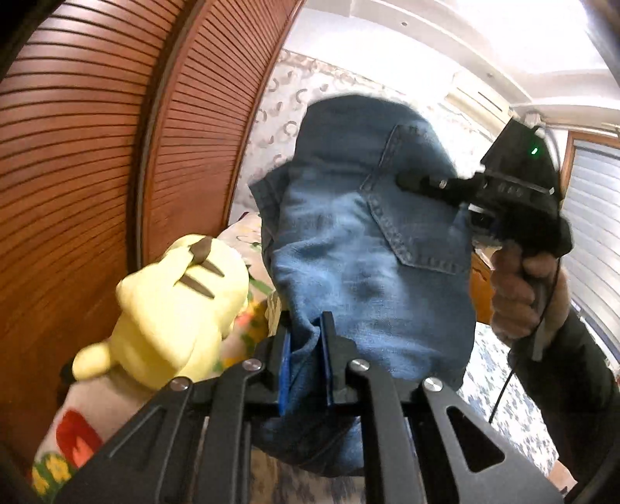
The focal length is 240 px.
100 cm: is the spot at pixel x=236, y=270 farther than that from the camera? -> No
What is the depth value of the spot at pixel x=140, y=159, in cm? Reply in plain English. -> Its depth is about 44.0 cm.
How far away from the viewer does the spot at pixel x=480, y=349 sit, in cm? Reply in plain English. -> 43.4 cm from the camera.
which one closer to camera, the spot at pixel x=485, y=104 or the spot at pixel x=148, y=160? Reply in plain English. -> That's the spot at pixel x=148, y=160.
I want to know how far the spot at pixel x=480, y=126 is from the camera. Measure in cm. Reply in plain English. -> Its depth is about 164.3 cm.
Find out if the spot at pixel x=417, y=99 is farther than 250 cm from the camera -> No
